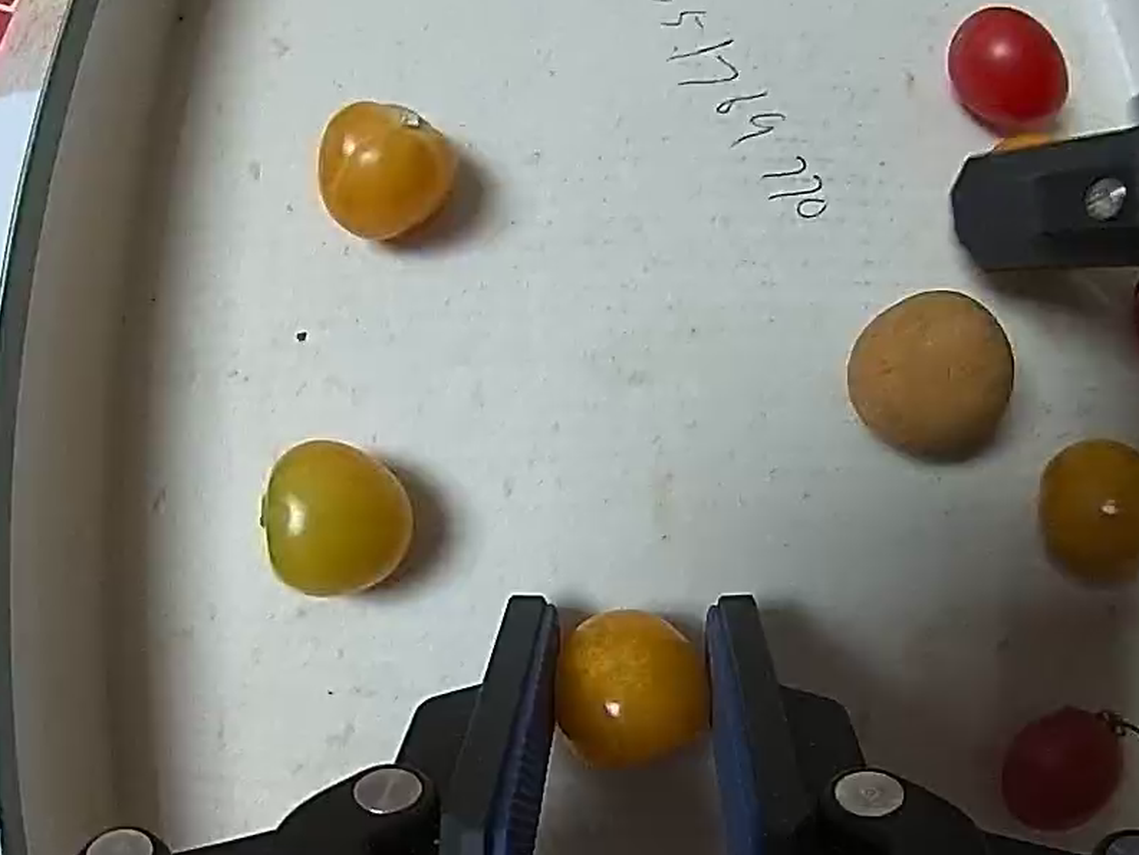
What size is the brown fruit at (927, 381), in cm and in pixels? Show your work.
True size ~ 2.4 cm
Edge pixels: (897, 447), (966, 297)
Apparent size = sqrt((966 - 897)**2 + (447 - 297)**2) = 165 px
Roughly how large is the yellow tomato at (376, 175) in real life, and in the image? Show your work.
True size ~ 2.0 cm
Edge pixels: (343, 226), (417, 115)
Apparent size = sqrt((417 - 343)**2 + (226 - 115)**2) = 133 px
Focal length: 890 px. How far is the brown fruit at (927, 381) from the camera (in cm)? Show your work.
Depth = focal length * true size / apparent size = 890 * 2.4 / 165 = 12.9 cm
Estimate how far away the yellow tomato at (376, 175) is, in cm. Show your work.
Depth = focal length * true size / apparent size = 890 * 2.0 / 133 = 13.4 cm
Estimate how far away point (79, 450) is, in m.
0.120
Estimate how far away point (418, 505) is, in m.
0.132
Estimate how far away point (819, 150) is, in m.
0.151
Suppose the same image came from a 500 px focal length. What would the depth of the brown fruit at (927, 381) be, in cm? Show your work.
Depth = focal length * true size / apparent size = 500 * 2.4 / 165 = 7.3 cm
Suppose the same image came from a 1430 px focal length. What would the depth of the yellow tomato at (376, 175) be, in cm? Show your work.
Depth = focal length * true size / apparent size = 1430 * 2.0 / 133 = 21.5 cm
